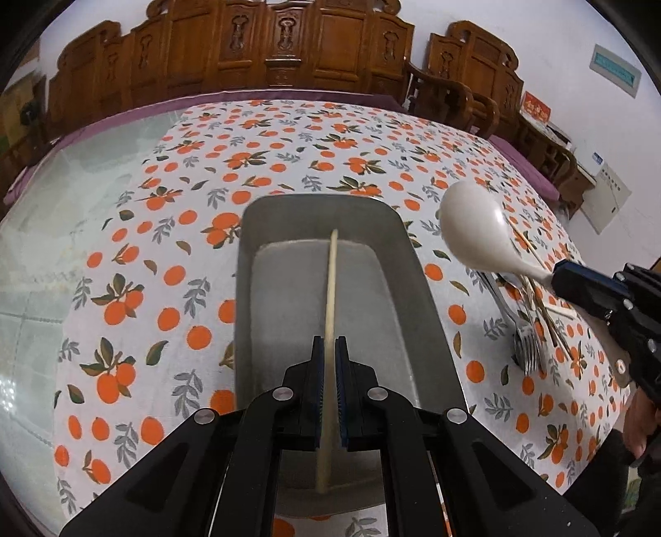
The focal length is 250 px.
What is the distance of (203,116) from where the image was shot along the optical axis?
39.3 cm

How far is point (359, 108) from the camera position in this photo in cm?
49.8

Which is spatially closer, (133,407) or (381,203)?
(133,407)

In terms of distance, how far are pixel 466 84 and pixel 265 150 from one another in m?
1.354

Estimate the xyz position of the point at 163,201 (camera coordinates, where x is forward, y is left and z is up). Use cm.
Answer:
(24.2, 19.6, 9.4)

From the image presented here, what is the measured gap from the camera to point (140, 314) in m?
0.168

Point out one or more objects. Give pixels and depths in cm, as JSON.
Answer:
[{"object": "orange-print cloth", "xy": [136, 256], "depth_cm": 19.7}, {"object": "chopstick", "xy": [331, 285], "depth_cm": 18.9}]

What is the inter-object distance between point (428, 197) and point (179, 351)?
33.5cm

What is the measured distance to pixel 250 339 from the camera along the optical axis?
17.1 centimetres

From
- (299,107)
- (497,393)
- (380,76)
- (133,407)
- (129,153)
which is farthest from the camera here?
(380,76)

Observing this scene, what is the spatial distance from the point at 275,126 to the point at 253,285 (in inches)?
12.88

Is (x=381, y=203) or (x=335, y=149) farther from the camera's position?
(x=335, y=149)

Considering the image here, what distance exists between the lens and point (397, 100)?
3.211 feet

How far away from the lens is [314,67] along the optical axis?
0.841 meters

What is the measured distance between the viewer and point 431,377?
0.155 metres

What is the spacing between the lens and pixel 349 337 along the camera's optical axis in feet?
0.610

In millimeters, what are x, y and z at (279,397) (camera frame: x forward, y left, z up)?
(79, 17, -39)

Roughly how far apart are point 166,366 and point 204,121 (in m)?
0.449
